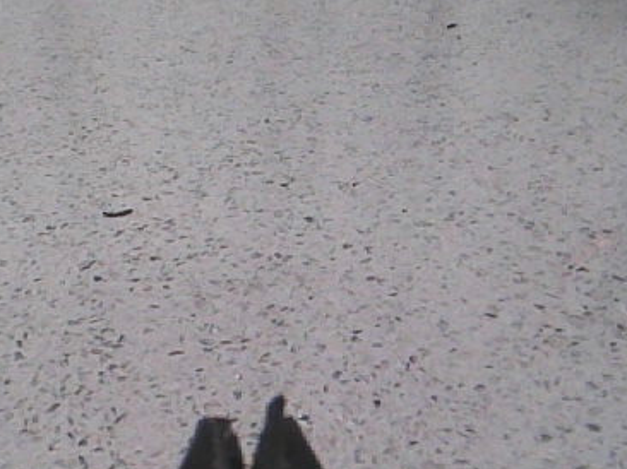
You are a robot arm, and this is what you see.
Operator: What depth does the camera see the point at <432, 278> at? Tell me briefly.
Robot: The camera is 22.5 cm from the point at <432, 278>.
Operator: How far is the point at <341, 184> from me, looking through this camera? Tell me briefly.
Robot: I'd say 26.7 cm.
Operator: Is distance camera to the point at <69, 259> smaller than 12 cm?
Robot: no
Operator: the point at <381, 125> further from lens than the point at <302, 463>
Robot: yes
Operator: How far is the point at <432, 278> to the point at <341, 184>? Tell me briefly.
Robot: It comes to 5.5 cm.
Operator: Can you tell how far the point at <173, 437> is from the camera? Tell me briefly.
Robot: The point at <173, 437> sits about 17.7 cm away.
